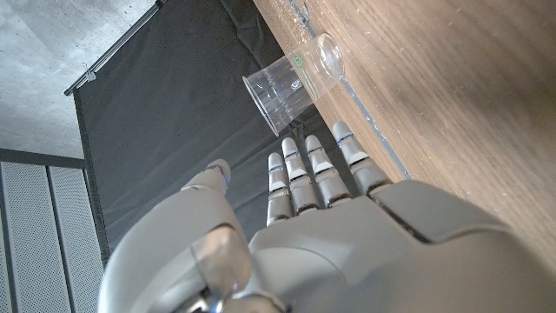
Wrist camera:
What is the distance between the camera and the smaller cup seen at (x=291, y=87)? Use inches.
10 inches
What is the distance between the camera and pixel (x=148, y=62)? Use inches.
32 inches
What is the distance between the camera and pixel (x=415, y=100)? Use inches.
6 inches
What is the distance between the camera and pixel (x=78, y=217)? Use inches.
50 inches
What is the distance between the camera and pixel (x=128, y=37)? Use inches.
34 inches
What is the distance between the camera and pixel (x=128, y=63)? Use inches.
33 inches
